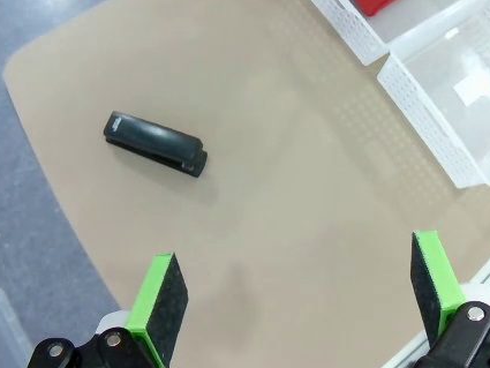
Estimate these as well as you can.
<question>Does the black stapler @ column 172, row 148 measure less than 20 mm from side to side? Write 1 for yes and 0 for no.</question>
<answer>0</answer>
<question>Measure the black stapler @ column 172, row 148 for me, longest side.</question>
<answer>around 119 mm</answer>
